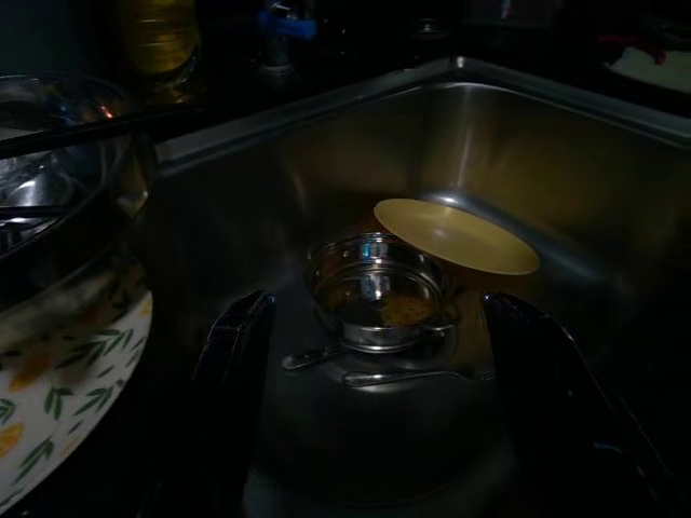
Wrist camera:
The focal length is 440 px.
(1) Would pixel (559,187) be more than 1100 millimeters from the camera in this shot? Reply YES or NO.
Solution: NO
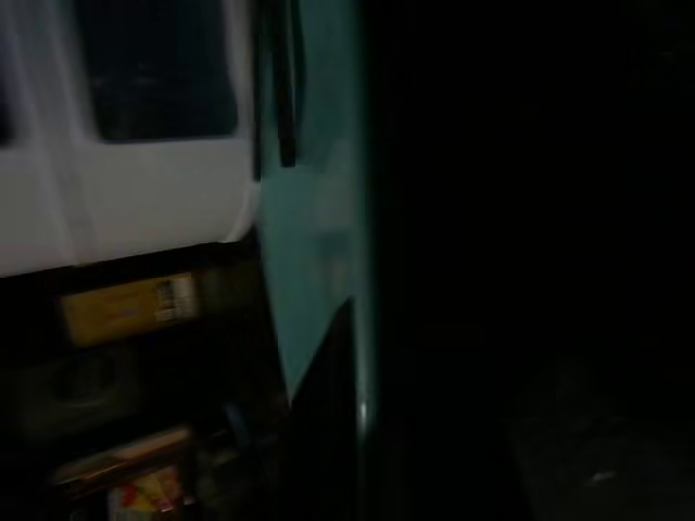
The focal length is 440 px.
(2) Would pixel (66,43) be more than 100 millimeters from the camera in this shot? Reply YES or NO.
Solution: YES
